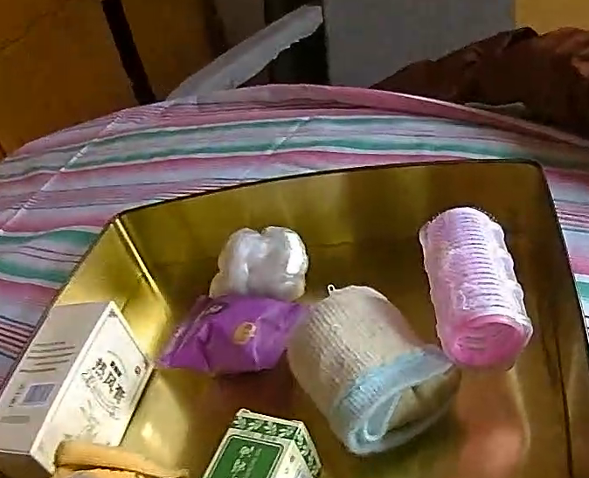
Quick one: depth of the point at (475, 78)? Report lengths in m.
Roughly 0.484 m
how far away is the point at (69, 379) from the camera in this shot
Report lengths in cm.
Roughly 23.7 cm
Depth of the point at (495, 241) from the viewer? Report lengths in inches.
Roughly 8.5 in
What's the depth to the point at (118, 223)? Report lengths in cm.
Roughly 36.0 cm
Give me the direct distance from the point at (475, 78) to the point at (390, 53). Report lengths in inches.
Roughly 21.5 in
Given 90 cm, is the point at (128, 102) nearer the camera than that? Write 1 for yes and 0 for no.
0
